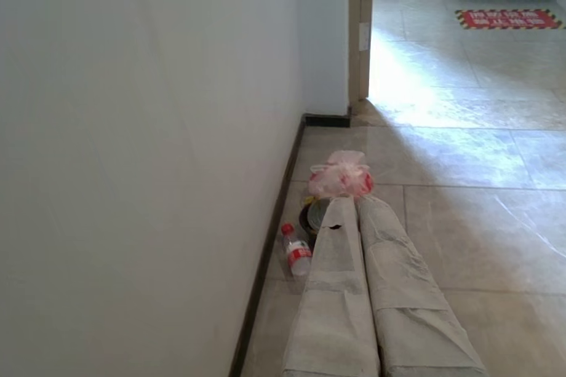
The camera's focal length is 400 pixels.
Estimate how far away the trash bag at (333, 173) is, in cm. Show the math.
Real size ≈ 17.0 cm
Opposite edges: (311, 175), (369, 172)
Size in pixels = √((369 - 311)² + (175 - 172)²) = 58 px
Distance = focal length · real size / size in pixels = 400 · 17.0 / 58 = 117.2 cm
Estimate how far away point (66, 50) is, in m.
0.324
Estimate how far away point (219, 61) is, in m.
0.662
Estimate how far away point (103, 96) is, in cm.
37.3
